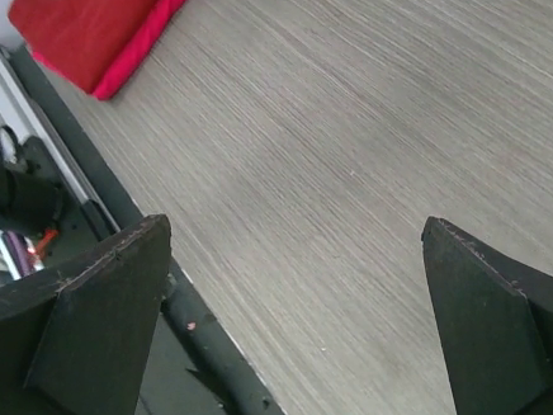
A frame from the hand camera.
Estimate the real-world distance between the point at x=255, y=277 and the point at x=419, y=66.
227mm

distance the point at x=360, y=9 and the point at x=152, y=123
242mm

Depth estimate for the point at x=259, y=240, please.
440mm

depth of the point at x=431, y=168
384mm

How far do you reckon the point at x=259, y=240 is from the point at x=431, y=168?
159mm

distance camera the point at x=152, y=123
523mm

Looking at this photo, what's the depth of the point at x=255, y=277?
435mm

